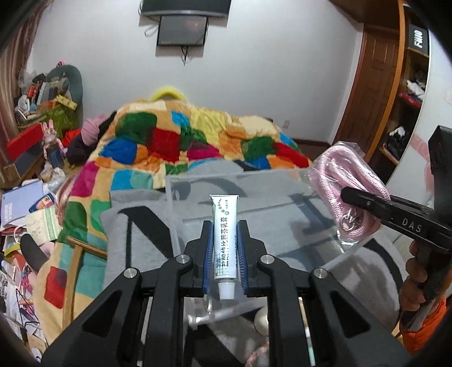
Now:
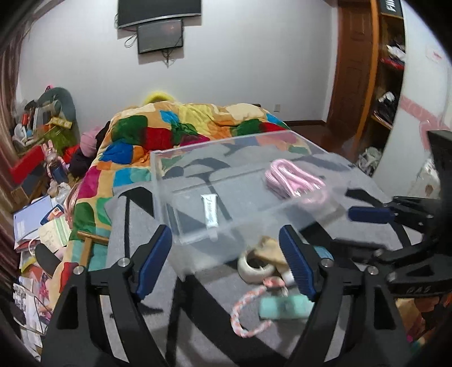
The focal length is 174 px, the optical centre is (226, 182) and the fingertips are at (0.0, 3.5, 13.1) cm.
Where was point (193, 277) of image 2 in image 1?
[205, 327]
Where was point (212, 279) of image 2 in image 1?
[226, 330]
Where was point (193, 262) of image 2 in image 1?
[207, 309]
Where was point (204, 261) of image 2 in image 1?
[218, 310]
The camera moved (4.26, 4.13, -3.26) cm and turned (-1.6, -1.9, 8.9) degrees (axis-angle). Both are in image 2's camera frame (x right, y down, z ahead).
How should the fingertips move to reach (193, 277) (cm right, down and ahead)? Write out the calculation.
Match in image 1: (205, 327)
Lens distortion: too large to triangulate
Depth by eye ≈ 16.6 cm
Right of the camera ≈ -3.5 cm
Down from the camera ≈ 10.3 cm
From the fingertips = (right, down, depth) − fingertips = (-3.5, 10.3, 16.6) − (0.0, 3.5, 13.1) = (-3.5, 6.8, 3.5) cm
Between the fingers? no
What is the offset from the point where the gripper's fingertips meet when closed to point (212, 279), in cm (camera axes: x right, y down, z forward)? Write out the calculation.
Match in image 1: (226, 330)
Lens distortion: too large to triangulate
Depth by eye ≈ 16.5 cm
Right of the camera ≈ -1.4 cm
Down from the camera ≈ 10.4 cm
From the fingertips = (right, down, depth) − fingertips = (-1.4, 10.4, 16.5) − (0.0, 3.5, 13.1) = (-1.4, 6.9, 3.4) cm
Between the fingers? no
